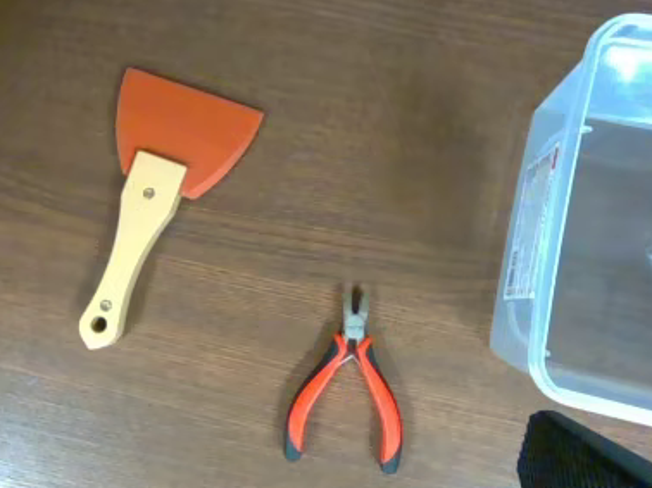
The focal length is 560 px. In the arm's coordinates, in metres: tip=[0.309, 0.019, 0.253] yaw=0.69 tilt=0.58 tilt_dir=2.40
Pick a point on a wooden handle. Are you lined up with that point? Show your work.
Wooden handle: pixel (152, 185)
Spot straight below the gripper: (294, 348)
Offset right in the image ≈ -0.090 m
Offset up in the image ≈ 0.103 m
Image right, in the arm's axes = (cos(yaw), sin(yaw)) = (cos(0.69), sin(0.69)) = (0.771, 0.637)
Image up, in the arm's axes = (-sin(yaw), cos(yaw)) = (-0.637, 0.771)
Move = offset right × image right + offset up × image up = -0.090 × (0.771, 0.637) + 0.103 × (-0.637, 0.771) = (-0.135, 0.022) m
Goal = tip + move = (0.309, 0.019) + (-0.135, 0.022) = (0.174, 0.041) m
Length of the move = √((-0.135)² + 0.022²) = 0.137 m
Lined up (within 0.02 m)? 0.137 ≥ 0.02, so no
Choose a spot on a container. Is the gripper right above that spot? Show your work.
Container: pixel (651, 316)
Spot straight below the gripper: (294, 348)
Offset right in the image ≈ 0.218 m
Offset up in the image ≈ 0.022 m
Image right, in the arm's axes = (cos(yaw), sin(yaw)) = (cos(0.69), sin(0.69)) = (0.771, 0.637)
Image up, in the arm's axes = (-sin(yaw), cos(yaw)) = (-0.637, 0.771)
Move = offset right × image right + offset up × image up = 0.218 × (0.771, 0.637) + 0.022 × (-0.637, 0.771) = (0.154, 0.156) m
Goal = tip + move = (0.309, 0.019) + (0.154, 0.156) = (0.463, 0.175) m
Length of the move = √(0.154² + 0.156²) = 0.219 m
Lined up (within 0.02 m)? 0.219 ≥ 0.02, so no
